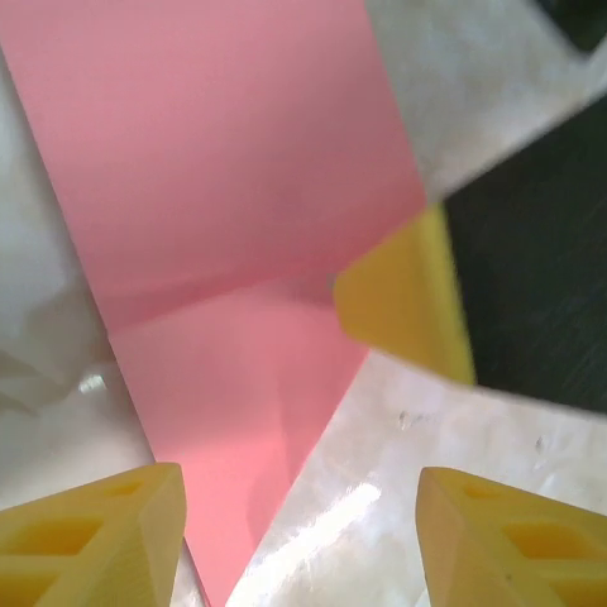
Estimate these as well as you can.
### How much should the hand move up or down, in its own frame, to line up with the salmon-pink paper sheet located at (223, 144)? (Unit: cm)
4.7 centimetres up

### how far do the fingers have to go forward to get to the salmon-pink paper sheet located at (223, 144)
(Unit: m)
Roughly 0.111 metres

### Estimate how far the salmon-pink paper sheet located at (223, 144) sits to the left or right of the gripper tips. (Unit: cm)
2.8 centimetres to the left

